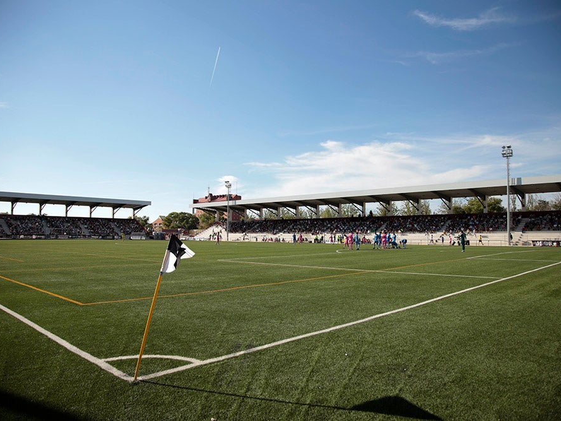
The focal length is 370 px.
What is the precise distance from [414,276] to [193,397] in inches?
458

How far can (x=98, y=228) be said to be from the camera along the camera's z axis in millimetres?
78450

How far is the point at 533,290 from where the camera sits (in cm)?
1032

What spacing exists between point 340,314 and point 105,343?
4224mm

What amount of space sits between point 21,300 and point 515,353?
392 inches

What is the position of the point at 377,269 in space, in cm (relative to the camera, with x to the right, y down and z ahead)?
(428, 261, 1651)

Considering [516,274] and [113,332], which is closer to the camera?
[113,332]

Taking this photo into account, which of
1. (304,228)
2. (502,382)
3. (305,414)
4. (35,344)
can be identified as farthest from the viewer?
(304,228)

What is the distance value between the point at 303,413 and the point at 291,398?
0.97ft

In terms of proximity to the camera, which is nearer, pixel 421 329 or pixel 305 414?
pixel 305 414

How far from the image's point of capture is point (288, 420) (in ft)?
10.8

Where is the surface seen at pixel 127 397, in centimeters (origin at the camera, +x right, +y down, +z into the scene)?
(-153, 187, 368)

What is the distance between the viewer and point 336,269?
16179 millimetres

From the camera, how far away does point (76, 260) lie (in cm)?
2015

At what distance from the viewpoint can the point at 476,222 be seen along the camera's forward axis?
5553cm

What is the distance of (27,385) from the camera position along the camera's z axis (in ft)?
12.8

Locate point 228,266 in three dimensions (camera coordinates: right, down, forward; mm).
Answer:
(-2533, 2694, 17929)

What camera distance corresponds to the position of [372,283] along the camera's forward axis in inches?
463

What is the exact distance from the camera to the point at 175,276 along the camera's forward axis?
13300 millimetres

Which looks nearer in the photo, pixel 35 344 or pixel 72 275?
pixel 35 344

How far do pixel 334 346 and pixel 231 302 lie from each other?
12.5 ft

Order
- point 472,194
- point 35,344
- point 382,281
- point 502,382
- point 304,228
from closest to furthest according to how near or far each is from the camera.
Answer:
1. point 502,382
2. point 35,344
3. point 382,281
4. point 472,194
5. point 304,228

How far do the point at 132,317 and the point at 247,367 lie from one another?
11.8ft
